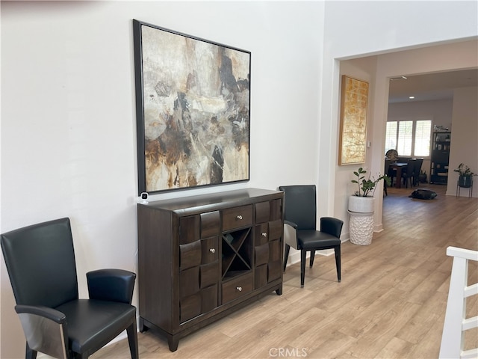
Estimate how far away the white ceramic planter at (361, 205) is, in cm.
471.9
